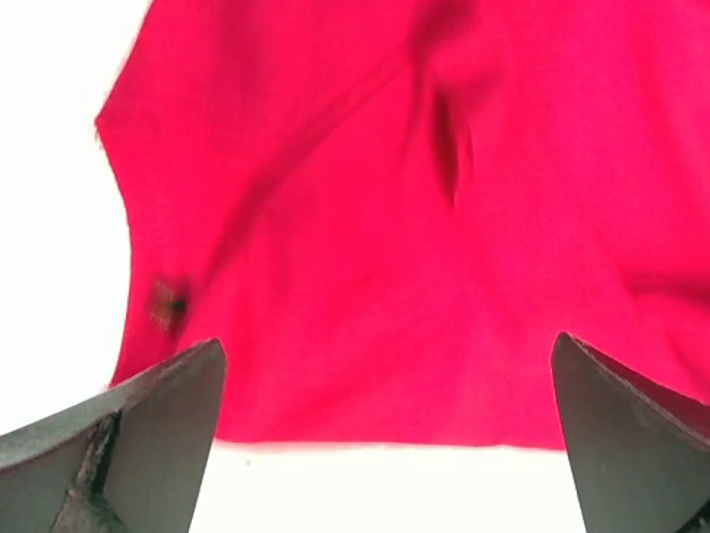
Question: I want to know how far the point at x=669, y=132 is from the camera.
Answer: approximately 29.4 centimetres

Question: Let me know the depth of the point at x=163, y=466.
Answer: approximately 11.0 centimetres

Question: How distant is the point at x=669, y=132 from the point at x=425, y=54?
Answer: approximately 14.3 centimetres

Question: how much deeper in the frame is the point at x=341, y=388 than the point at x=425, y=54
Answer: approximately 4.2 centimetres

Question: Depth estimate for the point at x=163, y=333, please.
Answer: approximately 26.4 centimetres

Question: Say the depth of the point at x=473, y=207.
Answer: approximately 28.2 centimetres

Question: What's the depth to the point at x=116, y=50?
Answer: approximately 23.2 centimetres

